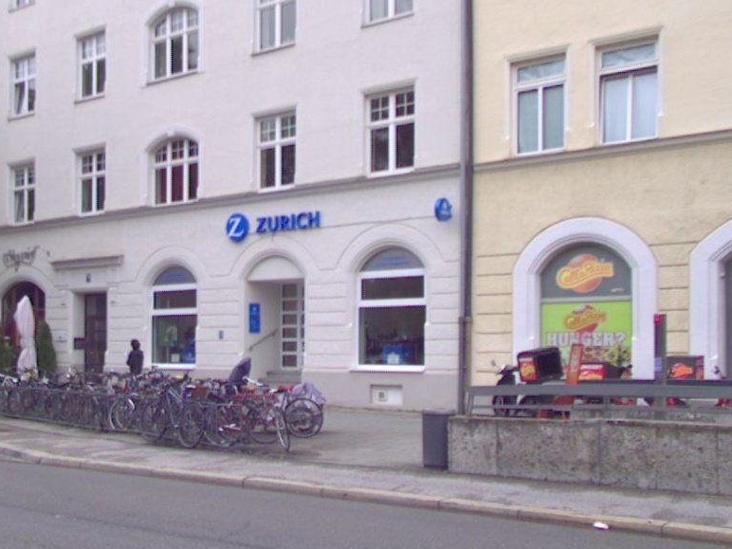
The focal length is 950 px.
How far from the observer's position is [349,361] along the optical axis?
22.5 meters

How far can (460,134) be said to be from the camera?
70.1ft

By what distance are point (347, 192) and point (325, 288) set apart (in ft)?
7.46

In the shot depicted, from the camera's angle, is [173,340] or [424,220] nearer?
[424,220]

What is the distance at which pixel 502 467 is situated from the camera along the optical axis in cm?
1142

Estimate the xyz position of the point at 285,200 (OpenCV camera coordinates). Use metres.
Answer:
(-2.04, -1.78, 23.75)

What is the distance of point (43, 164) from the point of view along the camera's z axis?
28.9 meters

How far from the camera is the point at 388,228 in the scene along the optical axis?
22.2 metres

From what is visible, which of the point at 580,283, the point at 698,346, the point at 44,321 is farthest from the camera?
the point at 44,321

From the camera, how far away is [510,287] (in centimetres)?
2057

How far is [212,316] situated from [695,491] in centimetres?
1631

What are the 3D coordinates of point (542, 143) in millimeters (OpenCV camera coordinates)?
(3542, -2606, 20635)

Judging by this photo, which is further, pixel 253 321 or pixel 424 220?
pixel 253 321

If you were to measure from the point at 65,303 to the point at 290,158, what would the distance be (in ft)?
26.4

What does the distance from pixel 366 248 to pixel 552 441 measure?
11780 mm

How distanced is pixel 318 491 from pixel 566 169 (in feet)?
36.9

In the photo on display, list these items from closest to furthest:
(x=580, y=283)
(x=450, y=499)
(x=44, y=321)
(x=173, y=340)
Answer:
(x=450, y=499)
(x=580, y=283)
(x=173, y=340)
(x=44, y=321)

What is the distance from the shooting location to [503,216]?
20758mm

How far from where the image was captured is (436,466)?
1193 cm

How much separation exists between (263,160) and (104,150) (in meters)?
5.68

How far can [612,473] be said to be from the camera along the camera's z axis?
10805mm

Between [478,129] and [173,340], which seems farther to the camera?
[173,340]

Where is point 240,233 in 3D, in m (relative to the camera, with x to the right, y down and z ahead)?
(-3.26, -1.02, 24.35)
